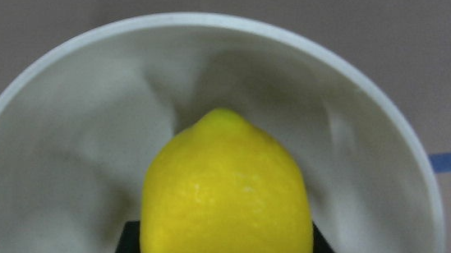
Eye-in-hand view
distance camera the lemon @ column 227, row 221
(Unit: cm) Round it. Write numbers in words.
Twelve centimetres.

in my own camera frame should I move up or down so I'm pointing straight at the lemon @ column 227, row 221
Up.

